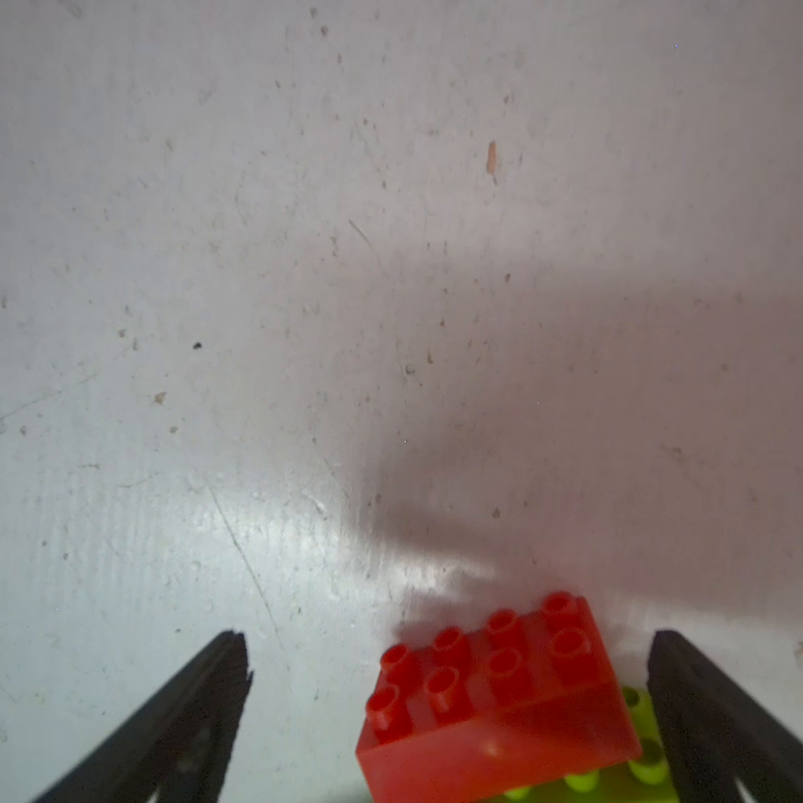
Question: How far laterally do the gripper fingers have to travel to be aligned with the tilted red brick at x=493, y=723 in centimeters?
Answer: Right 1.3 centimeters.

Question: How far laterally do the gripper fingers have to travel to be aligned with the lime green brick at x=646, y=767 in centimeters?
Answer: Right 4.8 centimeters.

Question: In image space from the wrist cam, does the gripper go up or down toward the tilted red brick at x=493, y=723?
Answer: Down.

